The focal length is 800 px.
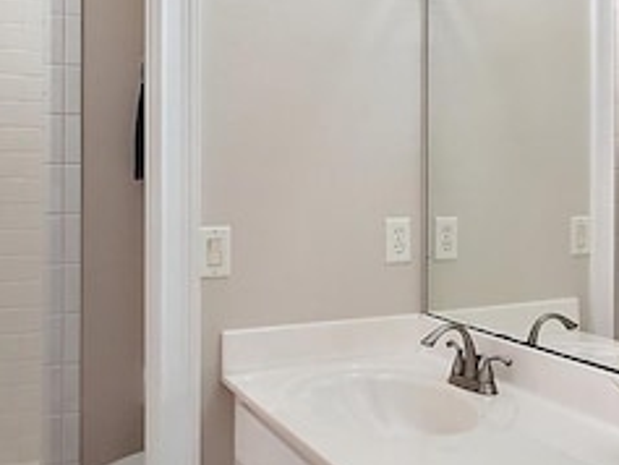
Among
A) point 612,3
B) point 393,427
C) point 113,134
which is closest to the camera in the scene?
point 612,3

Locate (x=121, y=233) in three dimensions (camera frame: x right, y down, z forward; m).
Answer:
(-0.60, 0.00, 2.79)

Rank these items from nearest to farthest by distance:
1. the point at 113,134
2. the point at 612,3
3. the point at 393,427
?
the point at 612,3
the point at 393,427
the point at 113,134

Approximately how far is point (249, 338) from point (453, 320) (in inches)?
20.7

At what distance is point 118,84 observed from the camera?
276 centimetres

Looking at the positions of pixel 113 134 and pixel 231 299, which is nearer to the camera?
pixel 231 299

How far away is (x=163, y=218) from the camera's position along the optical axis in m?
1.92

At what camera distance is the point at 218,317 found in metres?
1.99

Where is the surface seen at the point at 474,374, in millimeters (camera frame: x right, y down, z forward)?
(379, 322, 1798)

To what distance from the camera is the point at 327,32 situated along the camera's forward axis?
80.6 inches

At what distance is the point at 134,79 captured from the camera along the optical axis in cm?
278

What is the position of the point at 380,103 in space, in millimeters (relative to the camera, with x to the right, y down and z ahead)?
(194, -346, 2115)

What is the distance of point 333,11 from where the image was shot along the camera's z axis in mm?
2051

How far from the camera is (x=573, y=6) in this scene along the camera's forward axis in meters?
1.70

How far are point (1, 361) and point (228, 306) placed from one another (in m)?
1.95

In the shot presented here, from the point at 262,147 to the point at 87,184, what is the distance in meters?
0.94

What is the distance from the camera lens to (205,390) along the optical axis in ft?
6.54

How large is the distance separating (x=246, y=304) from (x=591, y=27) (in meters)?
1.04

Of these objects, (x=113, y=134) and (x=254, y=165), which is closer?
(x=254, y=165)

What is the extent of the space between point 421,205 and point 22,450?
2.31m

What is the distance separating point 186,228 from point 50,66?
104 centimetres

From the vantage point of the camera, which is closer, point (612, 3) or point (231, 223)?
point (612, 3)

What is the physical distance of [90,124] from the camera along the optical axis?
2730 mm
